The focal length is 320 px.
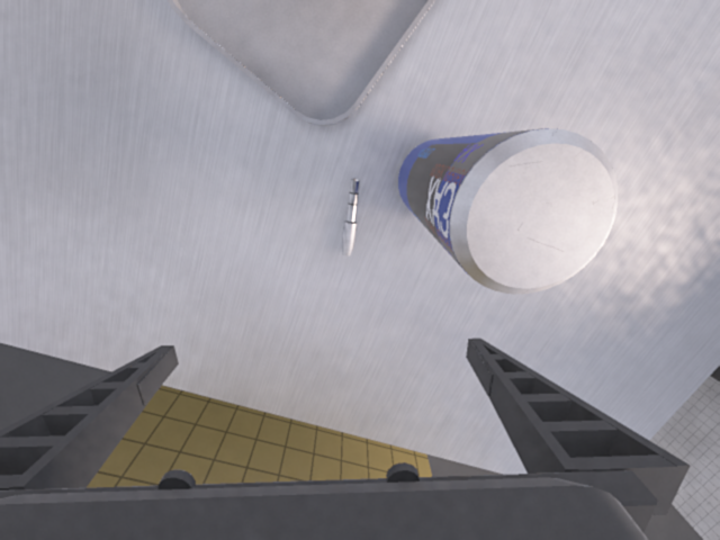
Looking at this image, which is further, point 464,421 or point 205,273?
point 464,421

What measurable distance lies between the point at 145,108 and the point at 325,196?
0.12 meters

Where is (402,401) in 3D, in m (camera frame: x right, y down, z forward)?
(0.039, 0.121, 0.294)

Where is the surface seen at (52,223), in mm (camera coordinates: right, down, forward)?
(-220, -33, 228)

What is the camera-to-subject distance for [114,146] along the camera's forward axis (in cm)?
21.1

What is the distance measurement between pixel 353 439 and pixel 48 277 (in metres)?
0.62

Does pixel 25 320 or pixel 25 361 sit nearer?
pixel 25 320

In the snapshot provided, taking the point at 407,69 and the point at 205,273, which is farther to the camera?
the point at 205,273

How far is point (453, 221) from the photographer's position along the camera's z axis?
0.10m

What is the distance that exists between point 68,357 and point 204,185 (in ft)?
0.65

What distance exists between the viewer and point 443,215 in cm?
10.8

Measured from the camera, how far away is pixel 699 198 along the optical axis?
0.23 metres

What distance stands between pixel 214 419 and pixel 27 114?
1.873 feet

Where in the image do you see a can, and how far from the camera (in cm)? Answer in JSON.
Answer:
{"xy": [513, 204], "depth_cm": 9.6}

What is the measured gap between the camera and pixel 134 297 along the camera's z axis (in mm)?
251

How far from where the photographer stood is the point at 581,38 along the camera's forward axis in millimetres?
195

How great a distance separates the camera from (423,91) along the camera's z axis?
203 mm

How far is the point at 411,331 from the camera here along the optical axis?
0.876 ft

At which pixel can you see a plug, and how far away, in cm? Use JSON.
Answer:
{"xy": [350, 219], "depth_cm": 22.4}
